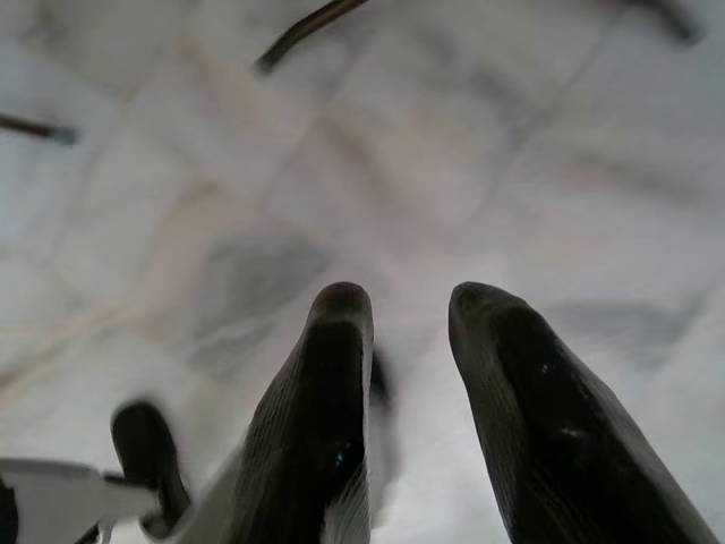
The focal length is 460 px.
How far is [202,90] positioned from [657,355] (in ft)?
2.701

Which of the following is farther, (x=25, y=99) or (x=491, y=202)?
(x=25, y=99)

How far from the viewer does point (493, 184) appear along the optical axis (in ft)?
2.156

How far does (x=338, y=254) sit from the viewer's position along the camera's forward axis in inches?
26.24

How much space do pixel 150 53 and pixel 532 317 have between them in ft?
3.034

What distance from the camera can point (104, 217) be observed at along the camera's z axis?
76.7cm

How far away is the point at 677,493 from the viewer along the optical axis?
0.225 feet

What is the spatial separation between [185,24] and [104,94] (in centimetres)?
19.0

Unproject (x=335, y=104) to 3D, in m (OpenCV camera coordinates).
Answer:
(-0.044, -0.259, 0.718)

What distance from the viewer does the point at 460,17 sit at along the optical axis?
0.748 m

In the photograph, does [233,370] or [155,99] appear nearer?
[233,370]

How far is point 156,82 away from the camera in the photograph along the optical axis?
31.60 inches

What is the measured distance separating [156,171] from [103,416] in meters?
0.399

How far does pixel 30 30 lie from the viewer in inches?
32.58

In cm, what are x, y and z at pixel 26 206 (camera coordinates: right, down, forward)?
(-58.5, -10.9, 78.7)

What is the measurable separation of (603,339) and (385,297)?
0.307 meters

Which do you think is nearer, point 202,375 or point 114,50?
point 202,375

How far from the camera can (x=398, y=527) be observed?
2.050 feet

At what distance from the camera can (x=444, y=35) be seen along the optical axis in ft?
2.423

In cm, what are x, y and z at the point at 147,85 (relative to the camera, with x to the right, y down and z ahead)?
(-38.2, -32.5, 80.4)

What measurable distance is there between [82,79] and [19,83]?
11.5 centimetres
